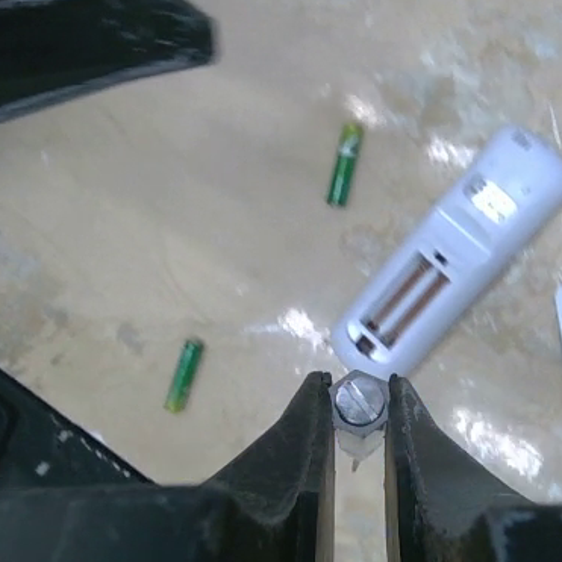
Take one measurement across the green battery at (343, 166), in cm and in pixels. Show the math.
Actual size ≈ 4.3 cm
Edges: (334, 204), (355, 123)
Apparent size = √((355 - 334)² + (204 - 123)²) = 84 px
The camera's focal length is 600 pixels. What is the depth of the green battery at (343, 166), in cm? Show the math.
Depth = focal length × actual size / apparent size = 600 × 4.3 / 84 = 30.7 cm
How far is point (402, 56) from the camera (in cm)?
30.5
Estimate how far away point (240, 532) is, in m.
0.042
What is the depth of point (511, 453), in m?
0.291
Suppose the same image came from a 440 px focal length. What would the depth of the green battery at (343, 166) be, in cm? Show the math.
Depth = focal length × actual size / apparent size = 440 × 4.3 / 84 = 22.5 cm
